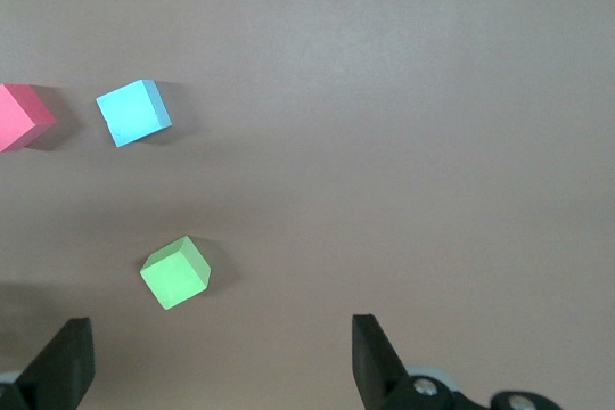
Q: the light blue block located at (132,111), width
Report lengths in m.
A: About 0.067 m, judging by the image.
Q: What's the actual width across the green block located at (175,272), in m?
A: It measures about 0.074 m.
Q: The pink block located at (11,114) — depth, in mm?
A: Maybe 504 mm.
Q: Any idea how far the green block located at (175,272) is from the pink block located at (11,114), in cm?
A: It's about 26.5 cm.
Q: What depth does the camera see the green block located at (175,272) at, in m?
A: It's 0.532 m away.
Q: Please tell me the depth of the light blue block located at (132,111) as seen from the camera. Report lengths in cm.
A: About 50.2 cm.
